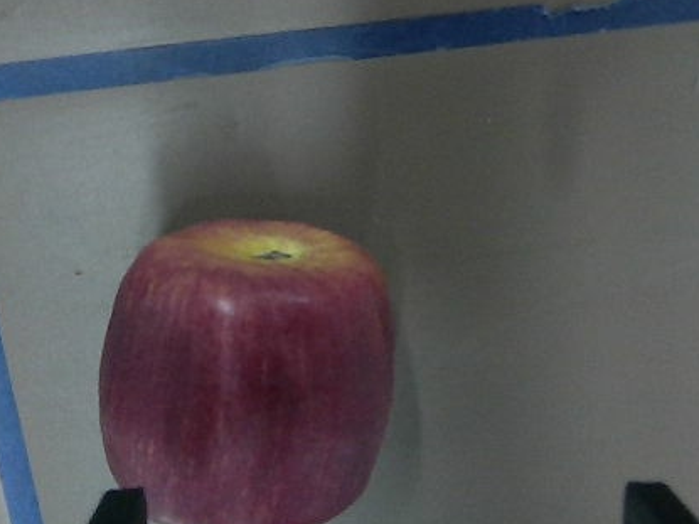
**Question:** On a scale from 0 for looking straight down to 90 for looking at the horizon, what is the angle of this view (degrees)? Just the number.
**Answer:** 18

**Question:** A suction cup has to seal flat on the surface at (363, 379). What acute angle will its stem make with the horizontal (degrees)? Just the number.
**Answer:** 41

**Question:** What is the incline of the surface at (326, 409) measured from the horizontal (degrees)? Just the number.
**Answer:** 25

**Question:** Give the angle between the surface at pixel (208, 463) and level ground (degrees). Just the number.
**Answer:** 9

